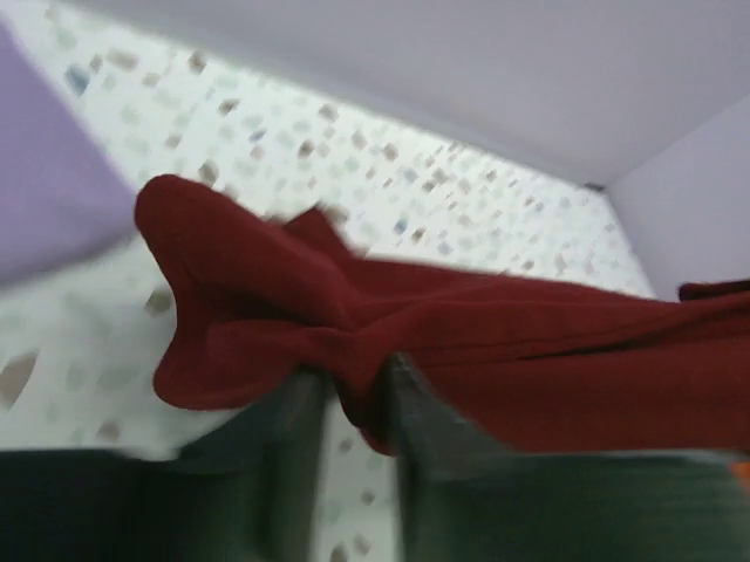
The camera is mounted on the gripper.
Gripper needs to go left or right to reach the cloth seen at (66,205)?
Left.
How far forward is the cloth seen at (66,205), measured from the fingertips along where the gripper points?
116 millimetres.
